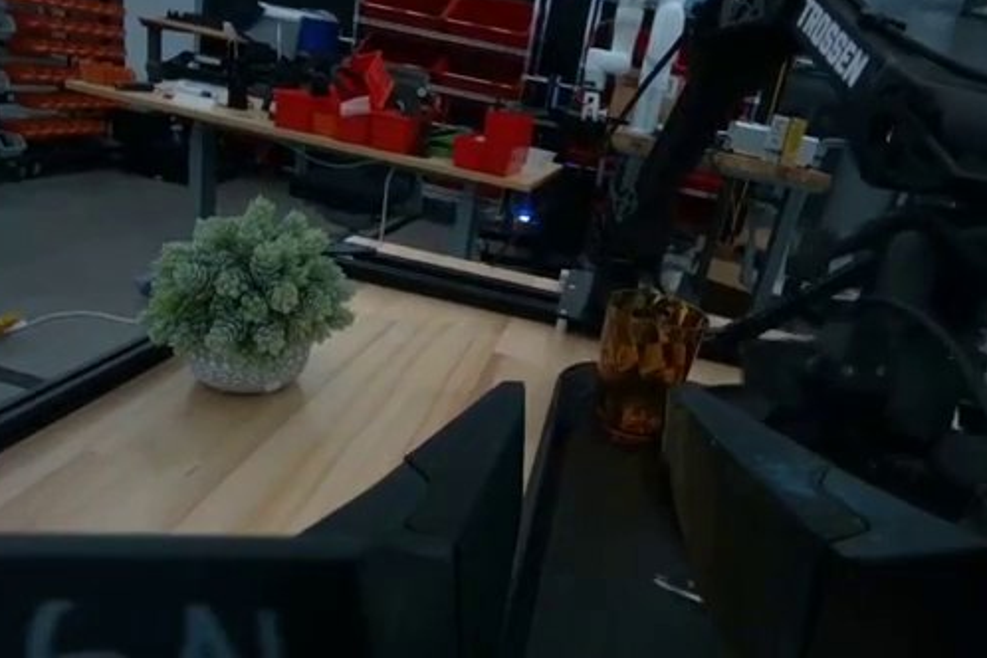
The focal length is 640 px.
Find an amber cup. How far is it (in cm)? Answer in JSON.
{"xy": [655, 324], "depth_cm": 51.2}
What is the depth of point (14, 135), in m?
3.824
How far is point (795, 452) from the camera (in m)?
0.078
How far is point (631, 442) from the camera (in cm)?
54.5
